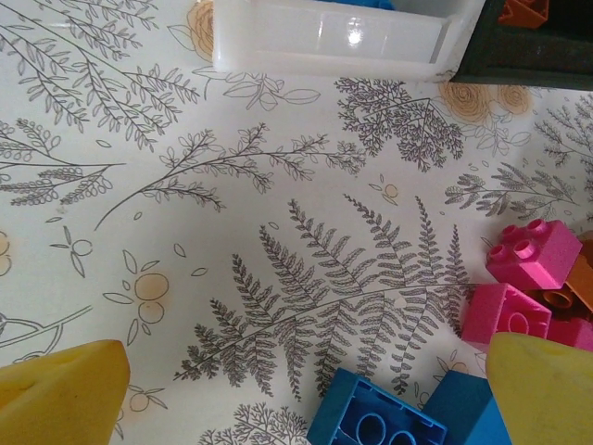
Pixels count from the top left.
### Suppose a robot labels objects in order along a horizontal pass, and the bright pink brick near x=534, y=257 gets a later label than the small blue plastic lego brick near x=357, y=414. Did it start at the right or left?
left

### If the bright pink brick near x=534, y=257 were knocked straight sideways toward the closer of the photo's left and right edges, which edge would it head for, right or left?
right

